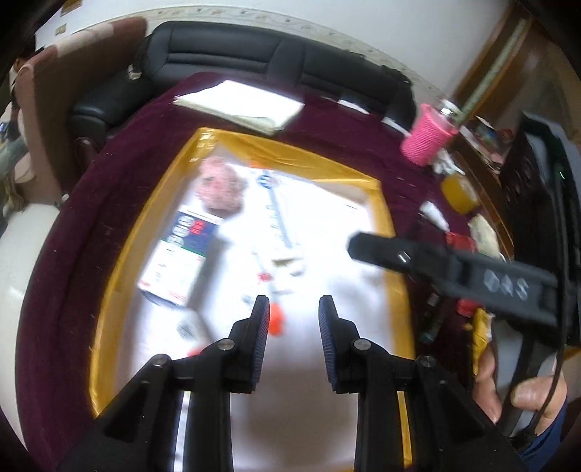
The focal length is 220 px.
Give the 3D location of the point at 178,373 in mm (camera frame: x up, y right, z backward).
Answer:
(-47, -42, -65)

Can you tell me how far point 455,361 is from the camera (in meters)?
0.201

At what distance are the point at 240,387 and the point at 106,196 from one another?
221mm

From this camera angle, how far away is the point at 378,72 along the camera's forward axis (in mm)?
1001

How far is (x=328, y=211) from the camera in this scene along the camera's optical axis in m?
0.252

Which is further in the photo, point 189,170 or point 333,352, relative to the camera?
point 189,170

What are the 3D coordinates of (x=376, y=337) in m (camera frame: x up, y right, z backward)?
(-0.087, 0.080, -0.187)

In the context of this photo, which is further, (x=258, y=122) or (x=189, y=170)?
(x=258, y=122)

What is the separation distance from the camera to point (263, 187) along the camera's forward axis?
0.217 m

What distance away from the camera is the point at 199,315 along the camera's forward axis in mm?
150

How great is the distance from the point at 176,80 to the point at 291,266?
4.168 feet

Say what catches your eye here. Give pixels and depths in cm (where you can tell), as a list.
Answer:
- blue-and-white carton (182, 254): 13.6 cm
- yellow-rimmed tray (120, 261)

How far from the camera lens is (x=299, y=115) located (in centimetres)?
37.1

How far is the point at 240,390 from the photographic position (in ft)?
0.213

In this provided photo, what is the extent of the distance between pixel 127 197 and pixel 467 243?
494mm

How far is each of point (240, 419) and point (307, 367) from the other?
2.59 inches

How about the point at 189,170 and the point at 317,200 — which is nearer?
the point at 189,170

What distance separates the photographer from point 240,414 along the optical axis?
0.395ft
